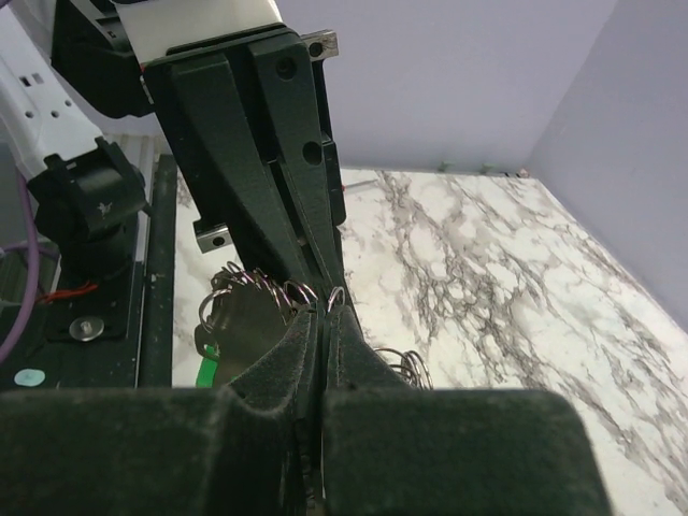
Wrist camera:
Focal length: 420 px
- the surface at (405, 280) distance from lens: 570 millimeters.
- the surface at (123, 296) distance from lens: 448 millimeters.
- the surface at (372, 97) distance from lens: 725 millimeters.
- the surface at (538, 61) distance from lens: 758 millimeters.
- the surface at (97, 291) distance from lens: 444 millimeters.
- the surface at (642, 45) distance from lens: 681 millimeters.
